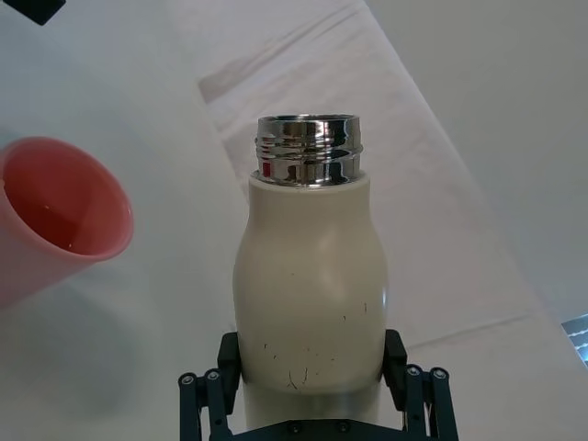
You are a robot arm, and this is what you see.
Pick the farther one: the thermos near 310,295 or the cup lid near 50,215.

cup lid

